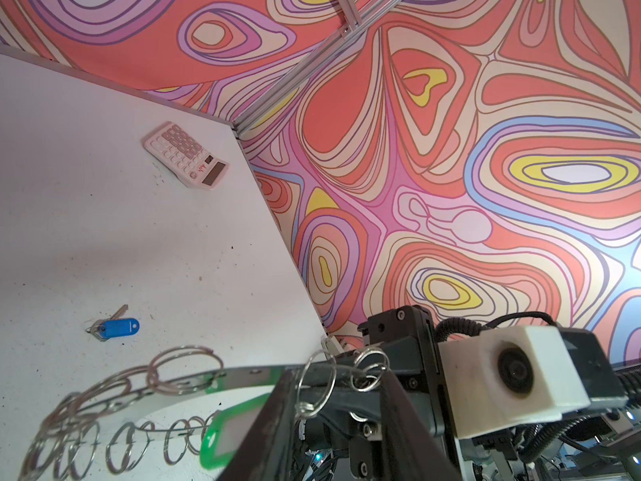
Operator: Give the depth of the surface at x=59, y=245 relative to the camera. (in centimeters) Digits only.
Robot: 38
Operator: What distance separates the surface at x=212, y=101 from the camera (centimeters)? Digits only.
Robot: 75
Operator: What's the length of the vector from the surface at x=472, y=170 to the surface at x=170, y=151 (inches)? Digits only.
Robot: 27
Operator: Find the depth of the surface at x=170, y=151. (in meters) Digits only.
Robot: 0.58
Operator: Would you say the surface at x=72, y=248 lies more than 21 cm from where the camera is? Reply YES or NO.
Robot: YES
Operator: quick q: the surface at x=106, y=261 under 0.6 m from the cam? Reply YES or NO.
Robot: YES
